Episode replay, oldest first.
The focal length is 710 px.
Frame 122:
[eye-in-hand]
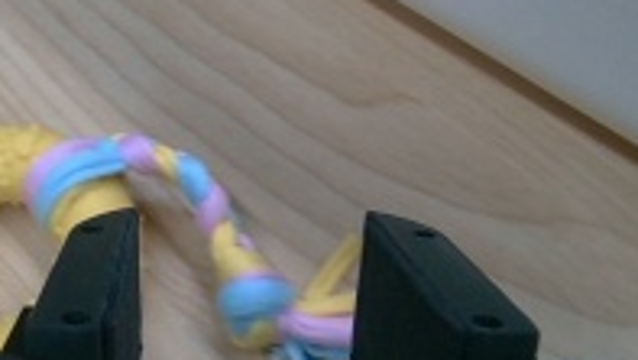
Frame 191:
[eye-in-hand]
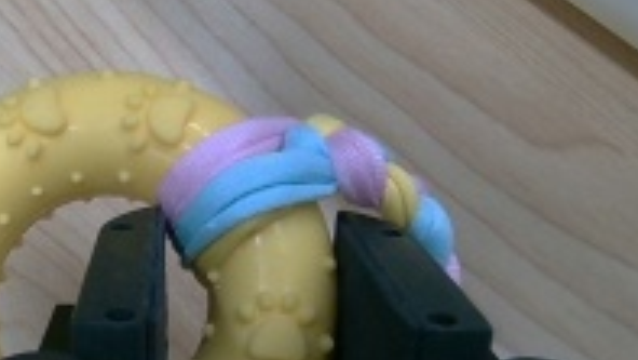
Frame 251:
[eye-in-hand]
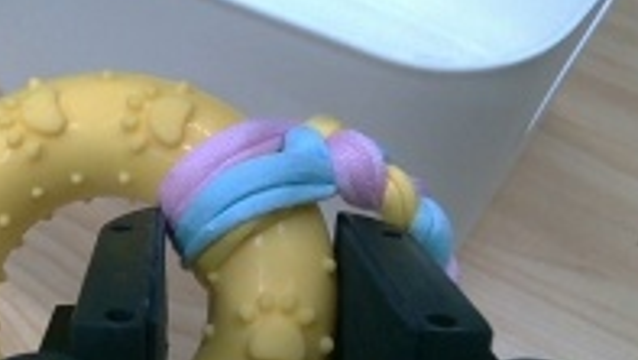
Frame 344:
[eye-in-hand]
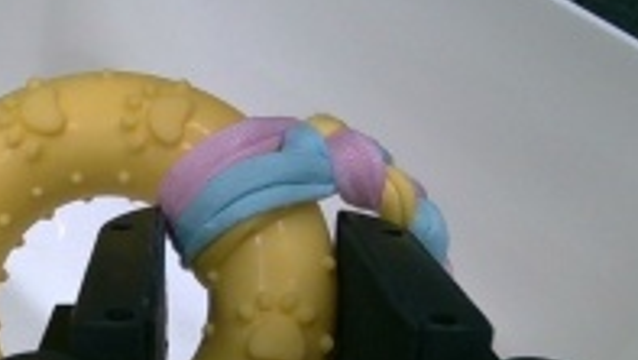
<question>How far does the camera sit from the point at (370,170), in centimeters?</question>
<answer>10.5cm</answer>
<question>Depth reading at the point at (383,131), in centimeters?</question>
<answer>26.3cm</answer>
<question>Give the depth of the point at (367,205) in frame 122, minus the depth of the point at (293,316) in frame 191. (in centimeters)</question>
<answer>8.6cm</answer>
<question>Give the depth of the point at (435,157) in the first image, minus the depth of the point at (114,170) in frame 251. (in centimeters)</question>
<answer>8.3cm</answer>
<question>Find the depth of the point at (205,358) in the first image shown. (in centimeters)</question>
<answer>15.7cm</answer>
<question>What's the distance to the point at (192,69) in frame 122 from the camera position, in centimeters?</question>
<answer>19.7cm</answer>
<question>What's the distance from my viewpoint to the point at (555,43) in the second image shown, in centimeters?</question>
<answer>18.4cm</answer>
